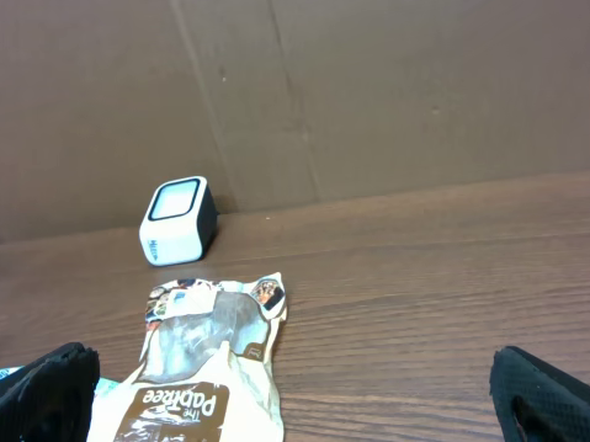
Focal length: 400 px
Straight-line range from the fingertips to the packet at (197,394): 22.7 centimeters.
